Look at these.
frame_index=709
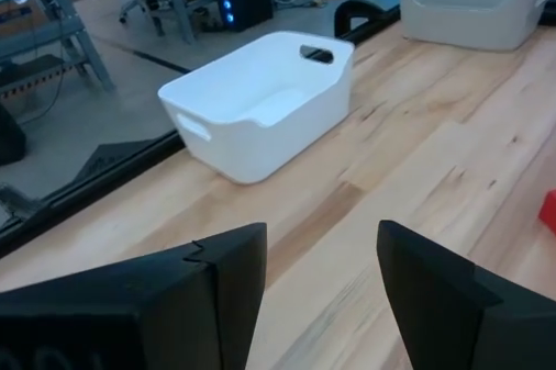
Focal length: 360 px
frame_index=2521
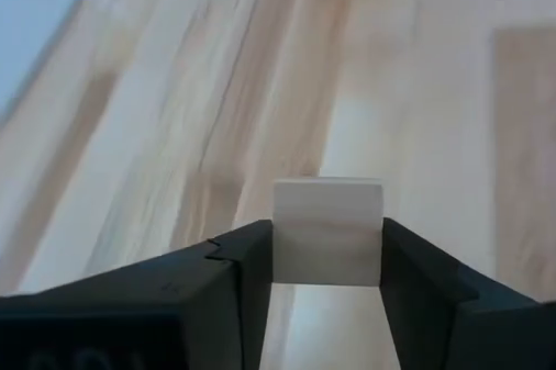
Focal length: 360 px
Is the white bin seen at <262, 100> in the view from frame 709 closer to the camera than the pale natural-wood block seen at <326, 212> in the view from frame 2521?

No.

